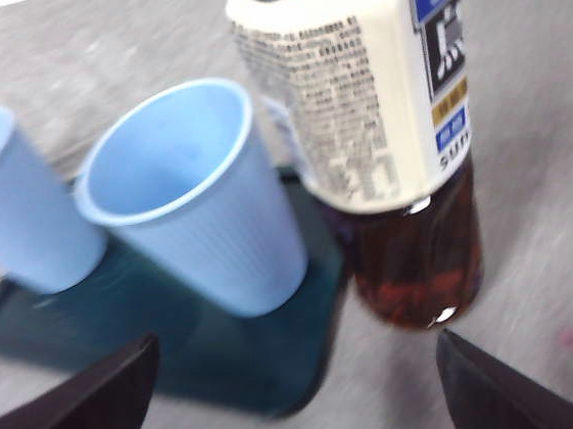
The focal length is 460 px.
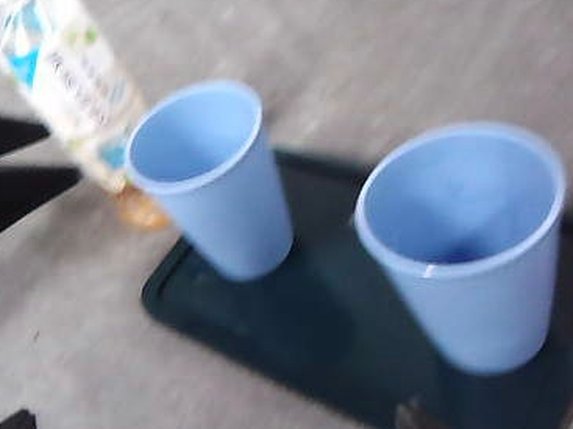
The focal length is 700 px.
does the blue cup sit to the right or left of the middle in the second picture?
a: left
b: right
b
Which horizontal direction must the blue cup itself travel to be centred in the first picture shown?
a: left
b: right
b
